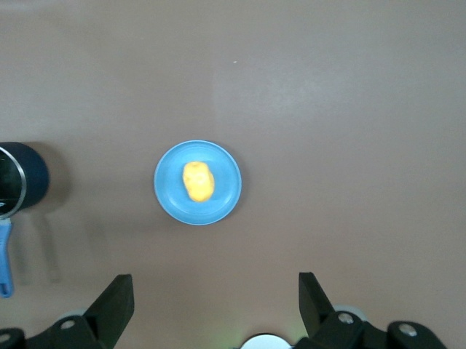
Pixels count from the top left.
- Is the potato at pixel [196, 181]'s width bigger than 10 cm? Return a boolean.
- False
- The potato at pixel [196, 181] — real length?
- close to 8.9 cm
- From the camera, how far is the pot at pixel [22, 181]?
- 57.7 cm.
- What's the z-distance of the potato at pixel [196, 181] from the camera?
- I'd estimate 59.2 cm.
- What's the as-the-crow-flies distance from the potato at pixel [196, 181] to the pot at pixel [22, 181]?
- Estimated: 36.1 cm.
